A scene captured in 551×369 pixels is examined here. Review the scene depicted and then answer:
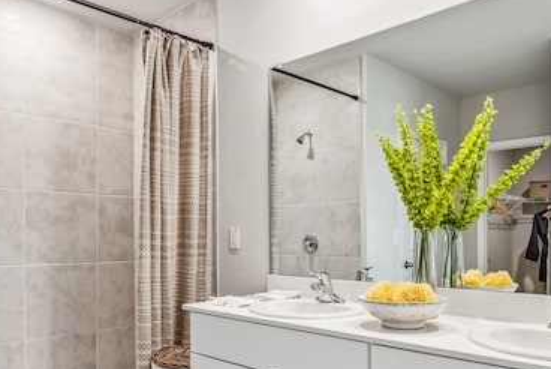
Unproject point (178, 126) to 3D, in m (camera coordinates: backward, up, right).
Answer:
(-2.78, 0.30, -0.52)

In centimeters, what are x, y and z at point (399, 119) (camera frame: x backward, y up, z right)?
(-200, 25, 48)

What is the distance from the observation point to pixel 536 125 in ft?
5.50

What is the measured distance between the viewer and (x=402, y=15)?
205cm

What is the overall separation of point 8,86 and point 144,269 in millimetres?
1281

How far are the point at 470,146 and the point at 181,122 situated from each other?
5.14 feet

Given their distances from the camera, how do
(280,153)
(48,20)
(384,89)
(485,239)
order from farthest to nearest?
(48,20) > (280,153) > (384,89) > (485,239)

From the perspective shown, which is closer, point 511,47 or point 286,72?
point 511,47

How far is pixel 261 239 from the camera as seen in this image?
2.56m

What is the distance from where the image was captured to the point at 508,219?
171cm

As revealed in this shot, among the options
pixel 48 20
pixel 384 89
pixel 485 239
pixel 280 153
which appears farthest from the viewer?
pixel 48 20

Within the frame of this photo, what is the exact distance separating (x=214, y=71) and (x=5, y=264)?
1.57 meters

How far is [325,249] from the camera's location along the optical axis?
2.27 m

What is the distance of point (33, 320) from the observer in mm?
2839

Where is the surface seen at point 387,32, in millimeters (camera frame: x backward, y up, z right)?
(-2088, 595, 440)

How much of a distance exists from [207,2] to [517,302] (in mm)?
2266

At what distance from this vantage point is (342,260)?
2191 millimetres

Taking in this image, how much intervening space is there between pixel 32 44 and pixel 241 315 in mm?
2139

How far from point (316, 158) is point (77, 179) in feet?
5.14

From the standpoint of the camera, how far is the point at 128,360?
127 inches

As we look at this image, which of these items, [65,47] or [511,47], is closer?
[511,47]

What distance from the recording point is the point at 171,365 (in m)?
2.17
